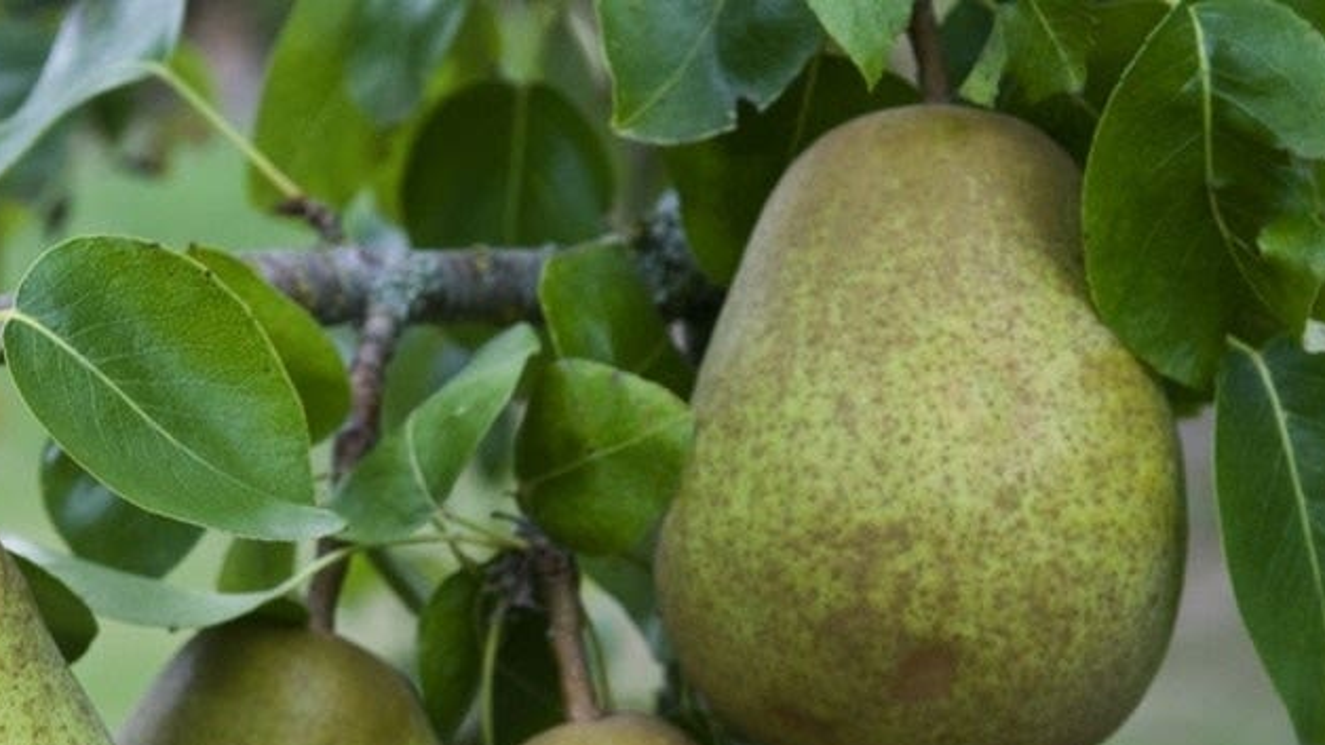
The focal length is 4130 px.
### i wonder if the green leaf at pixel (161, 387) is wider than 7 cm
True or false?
false

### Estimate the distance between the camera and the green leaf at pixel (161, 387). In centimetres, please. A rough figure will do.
~57 cm

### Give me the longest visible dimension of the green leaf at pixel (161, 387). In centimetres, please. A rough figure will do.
~5 cm

